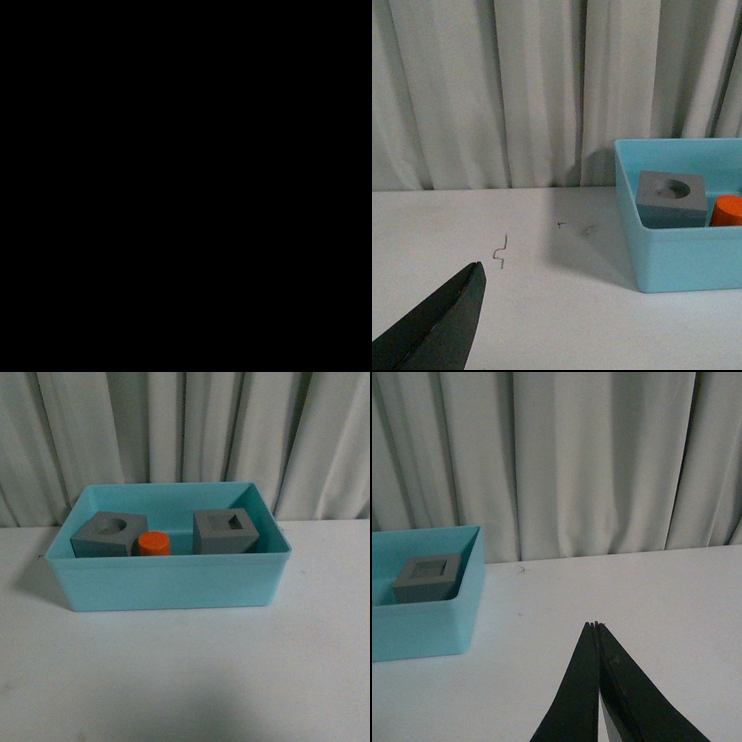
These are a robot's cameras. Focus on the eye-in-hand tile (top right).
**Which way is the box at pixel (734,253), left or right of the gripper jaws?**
right

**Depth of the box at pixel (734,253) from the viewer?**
Somewhere near 39 cm.

